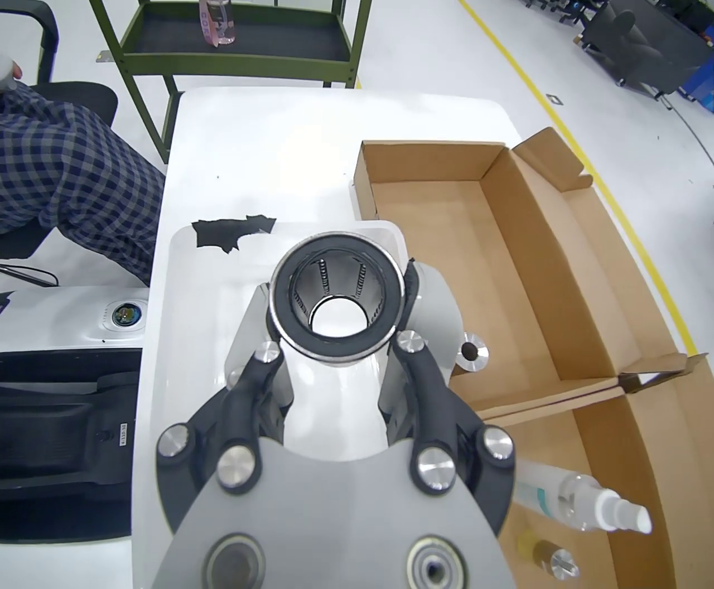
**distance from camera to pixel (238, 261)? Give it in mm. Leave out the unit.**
269

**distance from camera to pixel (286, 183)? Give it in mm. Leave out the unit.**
372

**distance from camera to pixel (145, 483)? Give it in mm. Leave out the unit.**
220

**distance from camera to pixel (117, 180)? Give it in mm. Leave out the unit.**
382

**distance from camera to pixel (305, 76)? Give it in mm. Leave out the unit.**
770

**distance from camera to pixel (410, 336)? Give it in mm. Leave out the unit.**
90

